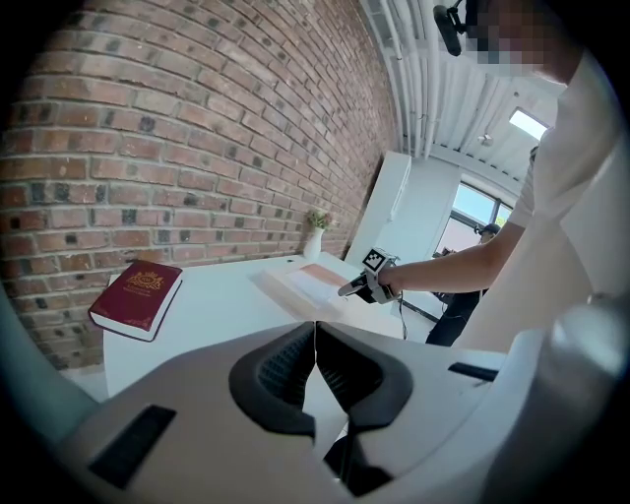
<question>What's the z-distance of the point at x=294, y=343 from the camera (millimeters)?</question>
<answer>83</answer>
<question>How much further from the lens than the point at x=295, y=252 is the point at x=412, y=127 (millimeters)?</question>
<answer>605</answer>
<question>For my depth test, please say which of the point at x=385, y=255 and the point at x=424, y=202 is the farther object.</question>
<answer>point at x=424, y=202</answer>
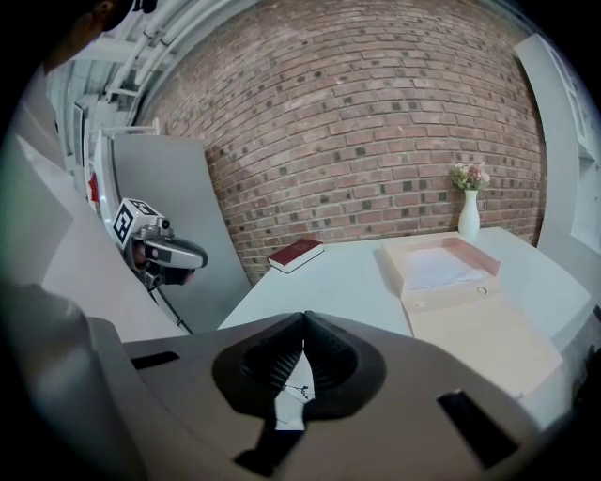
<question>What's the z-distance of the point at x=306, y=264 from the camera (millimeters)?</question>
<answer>609</answer>
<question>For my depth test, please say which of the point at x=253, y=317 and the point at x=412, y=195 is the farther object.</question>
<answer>point at x=412, y=195</answer>
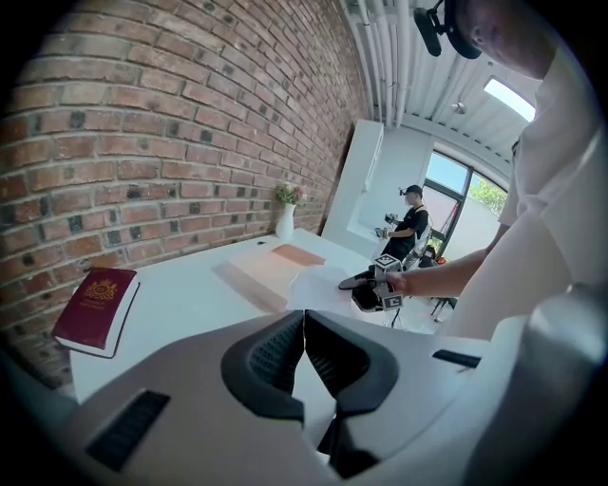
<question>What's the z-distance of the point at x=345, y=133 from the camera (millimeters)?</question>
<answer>1258</answer>
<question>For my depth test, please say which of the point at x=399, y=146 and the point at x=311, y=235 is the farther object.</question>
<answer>point at x=399, y=146</answer>
